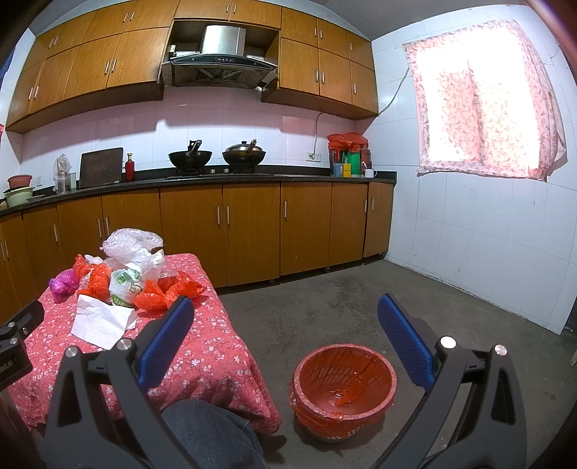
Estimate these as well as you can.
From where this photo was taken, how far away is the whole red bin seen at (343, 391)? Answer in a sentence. Along the camera's viewing axis, the whole red bin seen at (343, 391) is 0.62 m out.
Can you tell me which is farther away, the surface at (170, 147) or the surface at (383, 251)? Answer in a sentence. Ranking the surface at (170, 147) and the surface at (383, 251) by depth, the farther comes out as the surface at (383, 251).
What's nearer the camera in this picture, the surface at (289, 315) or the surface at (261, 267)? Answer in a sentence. In the comparison between the surface at (289, 315) and the surface at (261, 267), the closer to the camera is the surface at (289, 315).
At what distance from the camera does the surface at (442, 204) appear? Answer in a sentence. The estimated depth of the surface at (442, 204) from the camera is 1.48 m.
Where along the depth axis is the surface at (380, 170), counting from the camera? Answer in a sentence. The distance between the lens and the surface at (380, 170) is 2.05 m.
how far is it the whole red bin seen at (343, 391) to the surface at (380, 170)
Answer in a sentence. A straight line from the whole red bin seen at (343, 391) to the surface at (380, 170) would be 2.02 m long.
